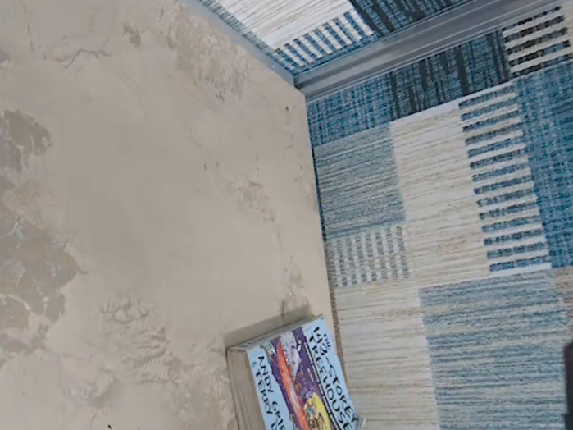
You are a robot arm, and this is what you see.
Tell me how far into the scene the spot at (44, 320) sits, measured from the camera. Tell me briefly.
Roughly 322 millimetres.
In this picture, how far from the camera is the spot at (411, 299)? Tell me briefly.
It's roughly 761 millimetres from the lens.
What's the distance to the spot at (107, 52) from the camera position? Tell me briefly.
The spot at (107, 52) sits about 435 millimetres away.
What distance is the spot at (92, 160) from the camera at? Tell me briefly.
392 millimetres, roughly.
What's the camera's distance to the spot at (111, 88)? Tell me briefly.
429 millimetres or so.
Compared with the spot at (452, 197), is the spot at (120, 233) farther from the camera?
no
